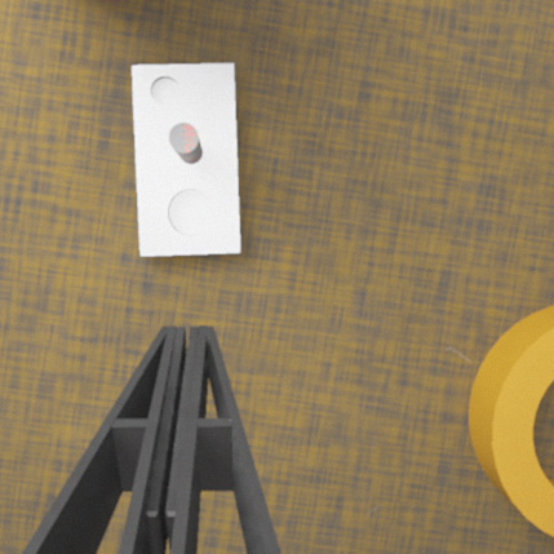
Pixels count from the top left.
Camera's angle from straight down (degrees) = 9 deg
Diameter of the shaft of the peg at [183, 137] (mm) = 11 millimetres
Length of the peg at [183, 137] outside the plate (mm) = 49 millimetres
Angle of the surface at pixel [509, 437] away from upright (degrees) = 90 deg
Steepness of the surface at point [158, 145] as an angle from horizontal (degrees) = 0 deg
